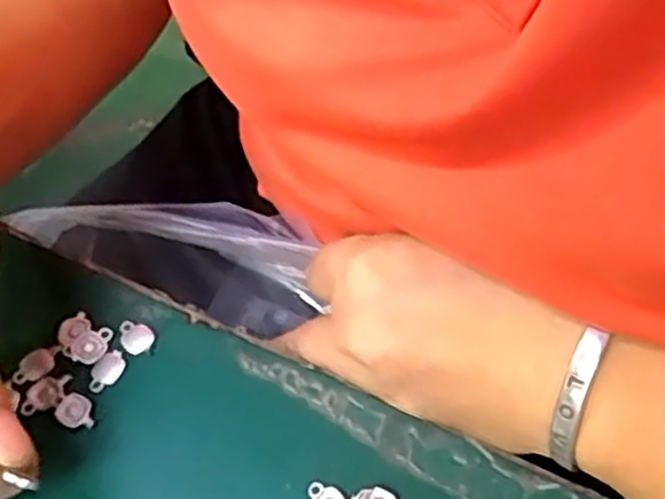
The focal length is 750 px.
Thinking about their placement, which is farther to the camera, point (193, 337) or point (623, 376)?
point (193, 337)

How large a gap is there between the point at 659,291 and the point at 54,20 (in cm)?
22.9

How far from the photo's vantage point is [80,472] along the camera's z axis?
23.7 cm

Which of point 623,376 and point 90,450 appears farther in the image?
point 90,450

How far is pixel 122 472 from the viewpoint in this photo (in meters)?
0.235

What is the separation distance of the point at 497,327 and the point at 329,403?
0.209 ft

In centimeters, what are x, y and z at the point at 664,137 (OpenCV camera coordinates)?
(7.0, -2.4, 15.2)

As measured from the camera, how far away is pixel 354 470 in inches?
8.80

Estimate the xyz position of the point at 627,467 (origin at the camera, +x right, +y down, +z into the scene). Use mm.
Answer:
(76, 56, 184)

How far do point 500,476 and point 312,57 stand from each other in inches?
5.19

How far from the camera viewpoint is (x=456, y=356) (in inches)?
8.17

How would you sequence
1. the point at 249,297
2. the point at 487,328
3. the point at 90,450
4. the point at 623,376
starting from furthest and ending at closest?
the point at 249,297 > the point at 90,450 > the point at 487,328 > the point at 623,376

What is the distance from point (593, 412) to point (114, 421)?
14.6cm

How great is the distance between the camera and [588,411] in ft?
0.612

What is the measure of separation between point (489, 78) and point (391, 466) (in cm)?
11.7

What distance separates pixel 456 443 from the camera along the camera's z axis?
22.5cm

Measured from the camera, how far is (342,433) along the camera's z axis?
23.2cm

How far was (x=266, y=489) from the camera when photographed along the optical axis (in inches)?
8.90

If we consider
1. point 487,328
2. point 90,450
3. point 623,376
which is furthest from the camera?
point 90,450

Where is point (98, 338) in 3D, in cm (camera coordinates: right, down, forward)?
(-7.4, 3.0, 25.9)

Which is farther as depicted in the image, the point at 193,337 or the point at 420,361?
the point at 193,337

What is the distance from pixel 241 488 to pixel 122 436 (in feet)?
0.137

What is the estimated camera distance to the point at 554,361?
192 mm
